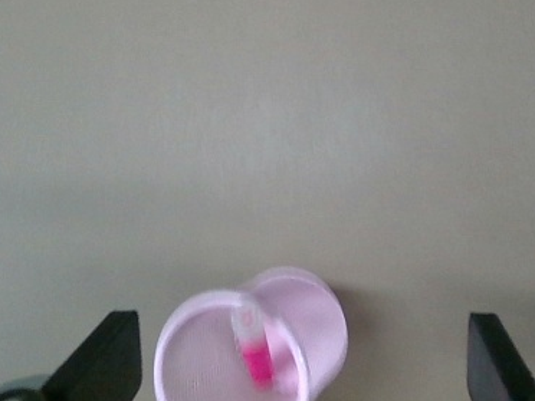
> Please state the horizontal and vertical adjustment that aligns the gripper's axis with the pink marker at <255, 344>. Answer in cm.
It's 4.2 centimetres left and 8.2 centimetres down.
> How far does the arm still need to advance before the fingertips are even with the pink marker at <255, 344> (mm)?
171 millimetres in the pointing direction.
